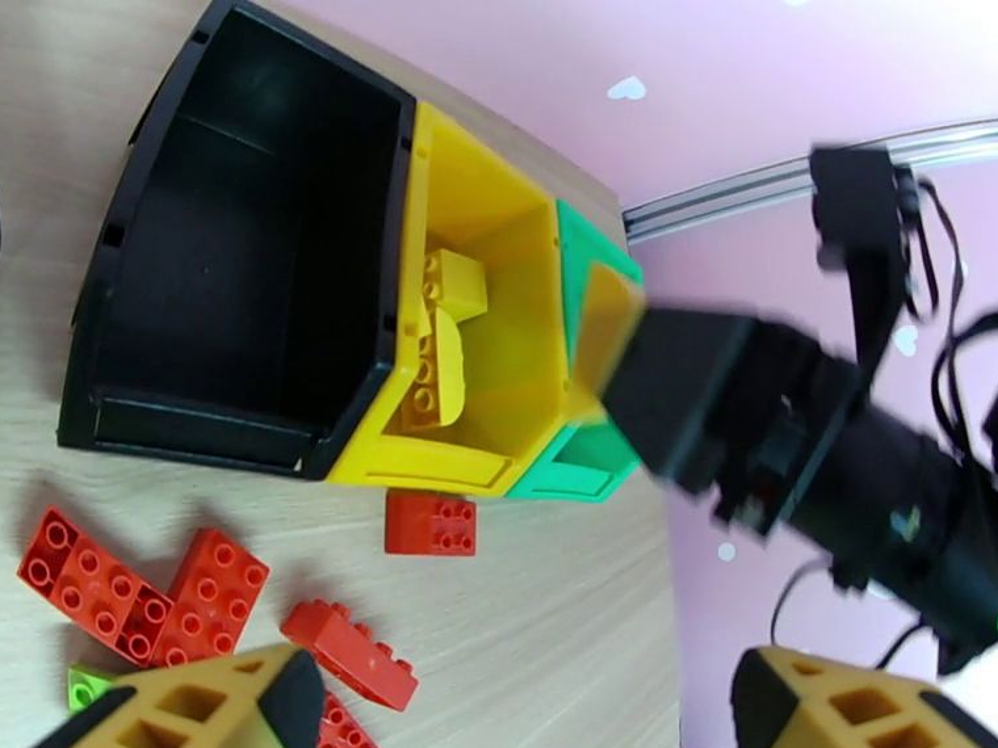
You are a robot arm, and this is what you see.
What movement along the gripper's own three axes takes its tips to the black bin at (191, 420) in inches? Reply in plain English.
4.6 inches to the left, 0.2 inches up and 3.5 inches forward, gripper frame.

For alignment with the red bricks at (99, 578), is a rightward move of the end effector required? (yes/no)
no

How far forward along the approach axis does the red bricks at (99, 578) sit relative to the gripper's fingertips in inches? Reply in plain English.
Still 1.7 inches.

